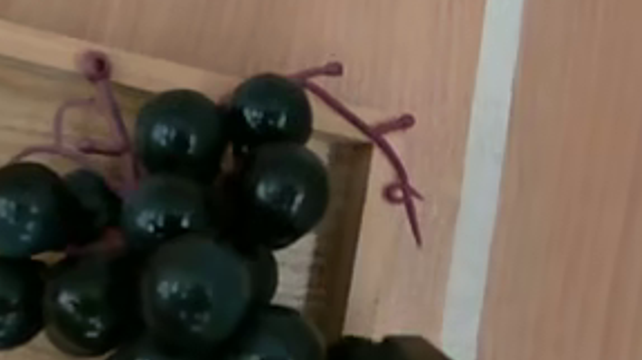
Operator: To pick up the grapes at (195, 287), how wide is it across in m?
Robot: 0.021 m
Operator: Is the grapes at (195, 287) or the stem at (95, 65) the nearer one?
Robot: The grapes
Operator: Give an estimate of the distance between the stem at (95, 65) and the grapes at (195, 287). Report lengths in m.
Robot: 0.066 m
